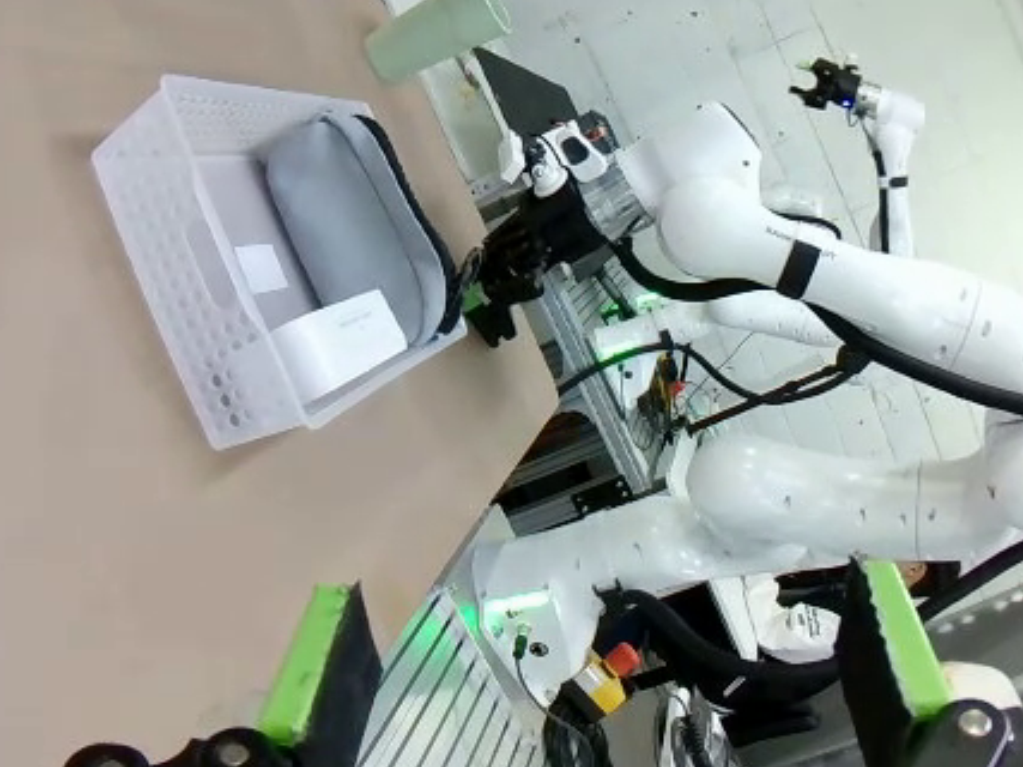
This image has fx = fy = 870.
> Give the true size of the grey pouch at (358, 228) along its longest axis. Use m.
0.188 meters
> Tell me the width of the grey pouch at (358, 228) in the real world. Use m.
0.098 meters
> How far is the pale green cup at (463, 15) away from the grey pouch at (358, 228)? Use m.
0.425 meters
> Compare the depth of the pale green cup at (463, 15) and the grey pouch at (358, 228). Which is farther?
The pale green cup
